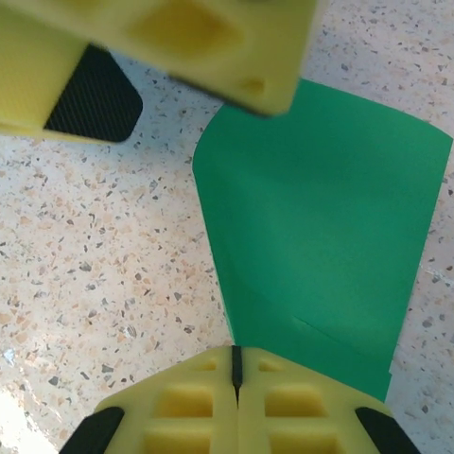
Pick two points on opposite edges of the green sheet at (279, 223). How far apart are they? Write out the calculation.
Real span ≈ 8.5 cm
Endpoints: (201, 203), (419, 260)
Span in the image = √((419 - 201)² + (260 - 203)²) = 225 px
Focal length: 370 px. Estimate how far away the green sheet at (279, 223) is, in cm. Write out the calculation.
Depth = focal length × real span / span in the image = 370 × 8.5 / 225 = 14.0 cm
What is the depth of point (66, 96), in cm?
9.3
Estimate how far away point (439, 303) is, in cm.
13.0
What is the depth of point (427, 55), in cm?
17.3
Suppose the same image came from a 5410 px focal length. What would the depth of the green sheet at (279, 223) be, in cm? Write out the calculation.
Depth = focal length × real span / span in the image = 5410 × 8.5 / 225 = 204.4 cm
